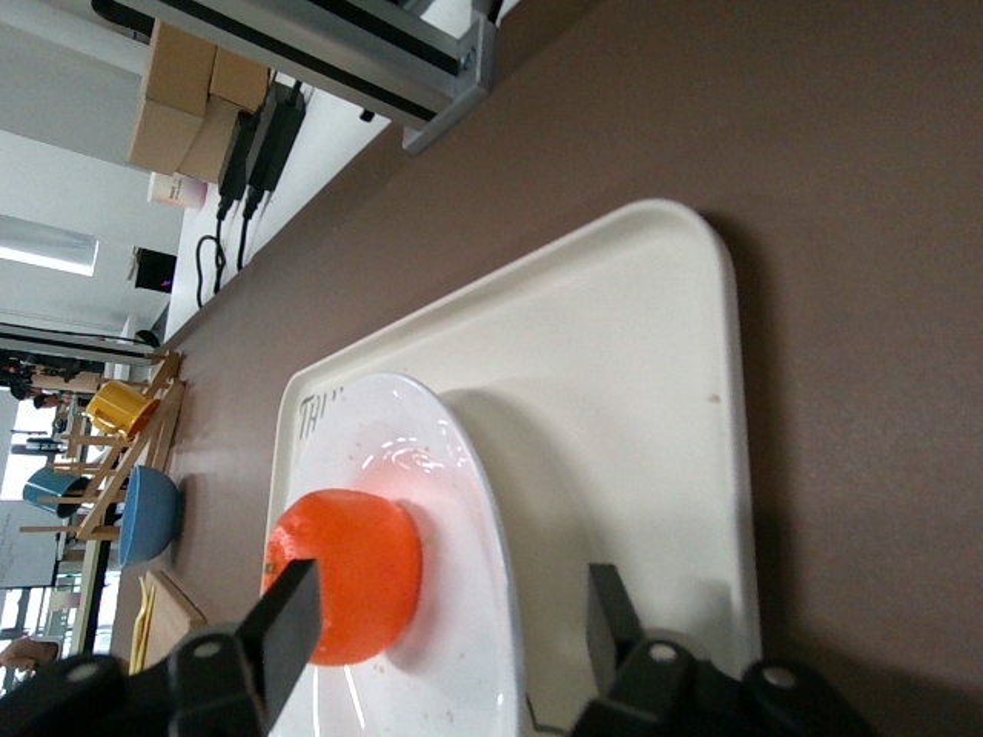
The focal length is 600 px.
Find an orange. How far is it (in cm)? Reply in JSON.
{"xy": [360, 536], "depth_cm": 24.4}
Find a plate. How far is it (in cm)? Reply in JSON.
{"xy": [380, 436], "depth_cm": 28.1}
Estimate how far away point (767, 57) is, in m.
0.17
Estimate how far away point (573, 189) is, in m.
0.23
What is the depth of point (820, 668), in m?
0.14
